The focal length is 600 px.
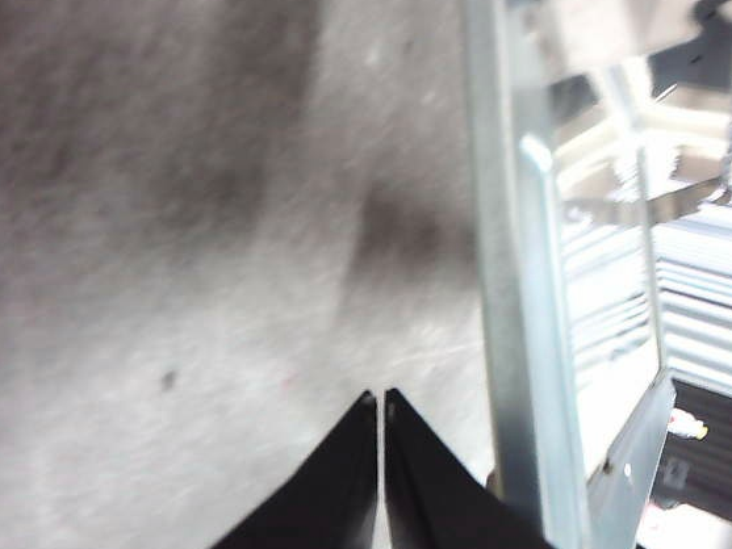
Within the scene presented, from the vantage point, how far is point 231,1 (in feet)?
0.42

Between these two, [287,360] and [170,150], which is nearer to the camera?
[170,150]

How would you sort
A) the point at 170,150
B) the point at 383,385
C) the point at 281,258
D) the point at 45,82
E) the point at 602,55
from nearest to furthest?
the point at 45,82 → the point at 170,150 → the point at 281,258 → the point at 602,55 → the point at 383,385

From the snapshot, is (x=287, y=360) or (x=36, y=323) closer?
(x=36, y=323)

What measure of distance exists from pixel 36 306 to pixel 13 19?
50 millimetres

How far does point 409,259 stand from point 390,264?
0.01 meters

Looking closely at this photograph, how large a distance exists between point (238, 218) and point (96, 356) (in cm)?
4.6

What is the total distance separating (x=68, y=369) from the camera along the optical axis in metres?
0.12

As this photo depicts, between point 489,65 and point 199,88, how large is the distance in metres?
0.06

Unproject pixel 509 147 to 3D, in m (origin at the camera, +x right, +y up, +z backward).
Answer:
(0.027, 0.024, -0.111)

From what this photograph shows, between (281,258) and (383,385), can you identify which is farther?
(383,385)

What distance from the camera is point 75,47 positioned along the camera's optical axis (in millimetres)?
105

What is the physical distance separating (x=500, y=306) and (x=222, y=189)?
71mm

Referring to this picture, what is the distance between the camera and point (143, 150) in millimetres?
122

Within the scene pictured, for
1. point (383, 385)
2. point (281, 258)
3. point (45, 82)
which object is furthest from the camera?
point (383, 385)

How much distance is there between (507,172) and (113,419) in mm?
99

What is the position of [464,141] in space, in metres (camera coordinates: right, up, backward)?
(0.041, 0.055, -0.246)

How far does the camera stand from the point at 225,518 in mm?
179

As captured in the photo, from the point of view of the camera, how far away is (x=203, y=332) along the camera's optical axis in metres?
0.15

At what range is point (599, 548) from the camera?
0.25 m

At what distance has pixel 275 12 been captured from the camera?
14.0 cm

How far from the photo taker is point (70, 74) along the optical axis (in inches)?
4.14

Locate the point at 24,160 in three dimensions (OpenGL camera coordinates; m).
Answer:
(-0.058, 0.019, -0.103)
